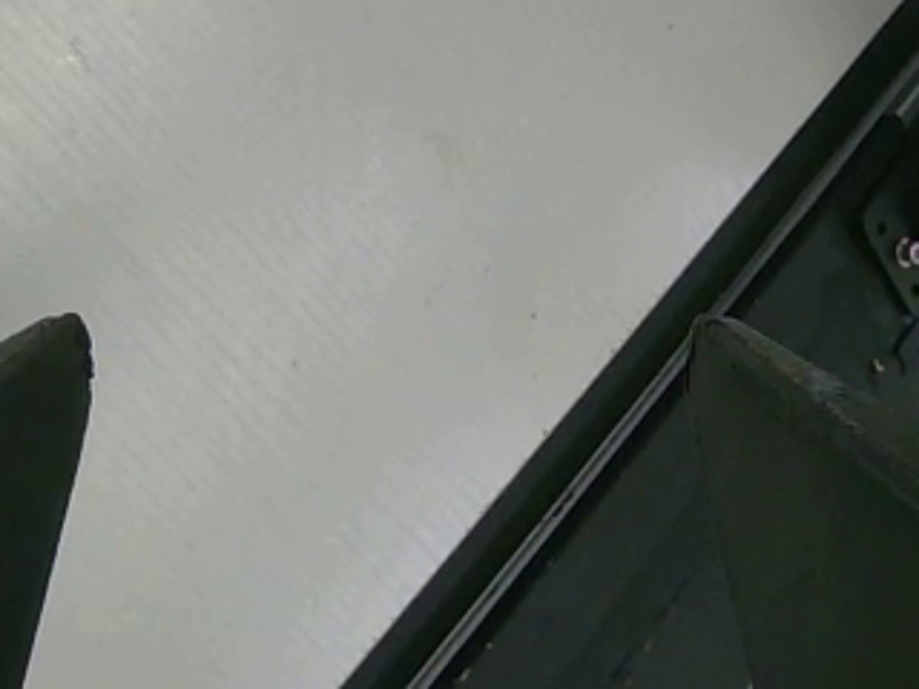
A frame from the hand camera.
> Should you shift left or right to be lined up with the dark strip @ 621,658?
Right.
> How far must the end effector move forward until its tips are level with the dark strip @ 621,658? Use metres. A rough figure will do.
About 0.07 m.
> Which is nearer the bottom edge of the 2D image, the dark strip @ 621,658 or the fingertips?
The dark strip @ 621,658.
